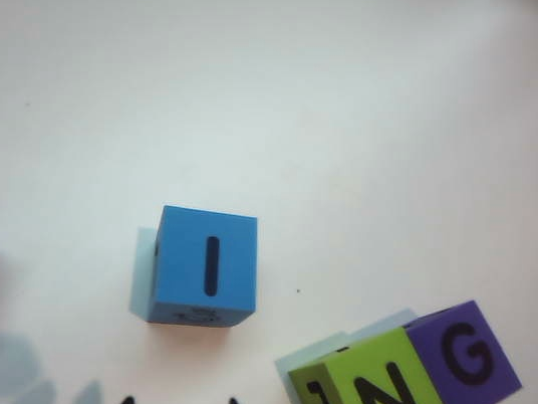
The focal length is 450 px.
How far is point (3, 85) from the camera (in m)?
0.29
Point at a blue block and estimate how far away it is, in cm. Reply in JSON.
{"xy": [204, 284], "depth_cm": 22.0}
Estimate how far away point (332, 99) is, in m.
0.35
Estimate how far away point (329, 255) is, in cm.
30.0
